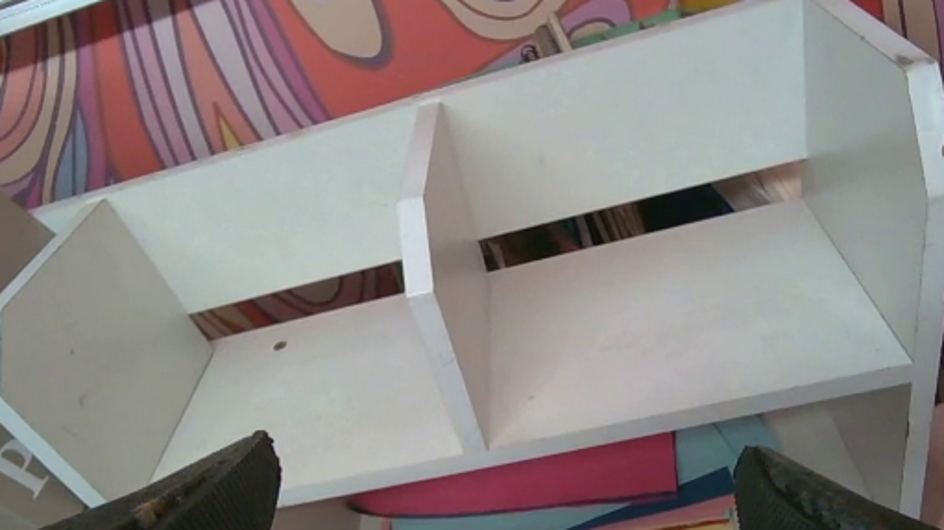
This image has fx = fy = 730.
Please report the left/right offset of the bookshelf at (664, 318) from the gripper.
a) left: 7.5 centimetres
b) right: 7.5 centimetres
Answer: b
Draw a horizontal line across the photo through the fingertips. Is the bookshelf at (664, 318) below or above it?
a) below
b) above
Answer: b
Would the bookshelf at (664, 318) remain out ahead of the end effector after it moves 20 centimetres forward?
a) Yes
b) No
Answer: b
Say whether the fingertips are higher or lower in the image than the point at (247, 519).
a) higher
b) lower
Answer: a
